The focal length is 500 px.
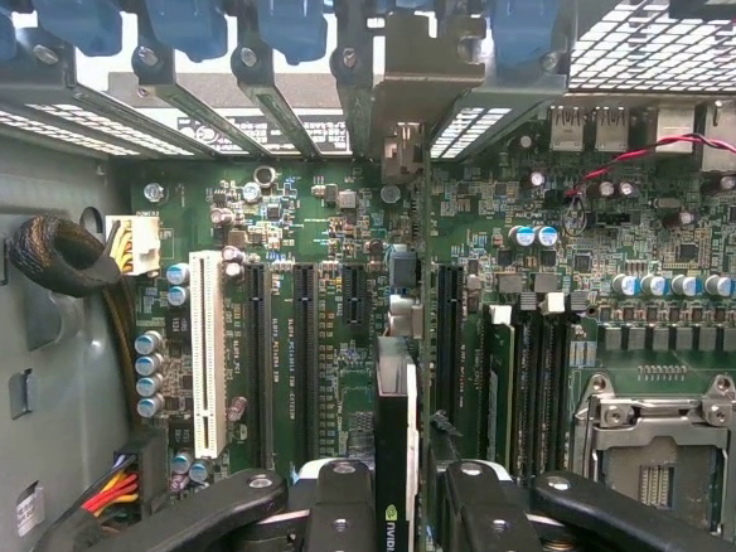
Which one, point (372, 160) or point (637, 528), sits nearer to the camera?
point (637, 528)

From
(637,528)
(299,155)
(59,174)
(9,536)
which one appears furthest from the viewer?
(299,155)

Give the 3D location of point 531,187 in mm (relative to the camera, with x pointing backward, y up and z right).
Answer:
(-206, 37, 68)

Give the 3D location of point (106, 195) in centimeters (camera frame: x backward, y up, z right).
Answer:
(-20.5, 3.3, -10.8)

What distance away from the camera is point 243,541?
0.301 ft

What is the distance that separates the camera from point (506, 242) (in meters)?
0.211

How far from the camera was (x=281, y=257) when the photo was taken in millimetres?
213

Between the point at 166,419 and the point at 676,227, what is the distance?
23.3 cm

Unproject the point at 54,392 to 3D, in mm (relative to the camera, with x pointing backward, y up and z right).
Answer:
(-174, -41, -110)

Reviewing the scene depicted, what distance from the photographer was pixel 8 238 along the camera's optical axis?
0.152 metres

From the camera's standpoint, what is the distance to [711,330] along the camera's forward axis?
0.684 ft

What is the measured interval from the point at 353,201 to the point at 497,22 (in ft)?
0.404

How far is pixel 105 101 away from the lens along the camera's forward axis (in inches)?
4.58

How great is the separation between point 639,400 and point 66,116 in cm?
23.4

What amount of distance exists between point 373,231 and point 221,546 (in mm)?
143

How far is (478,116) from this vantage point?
0.402ft

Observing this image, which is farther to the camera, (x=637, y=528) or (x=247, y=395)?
(x=247, y=395)

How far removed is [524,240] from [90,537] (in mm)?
195

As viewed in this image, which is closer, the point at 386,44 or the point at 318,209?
the point at 386,44

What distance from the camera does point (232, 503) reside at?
0.091m

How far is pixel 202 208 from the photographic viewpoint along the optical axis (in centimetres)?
21.1

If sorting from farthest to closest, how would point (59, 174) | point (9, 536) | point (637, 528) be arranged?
1. point (59, 174)
2. point (9, 536)
3. point (637, 528)

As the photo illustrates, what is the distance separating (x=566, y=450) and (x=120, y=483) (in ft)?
0.608
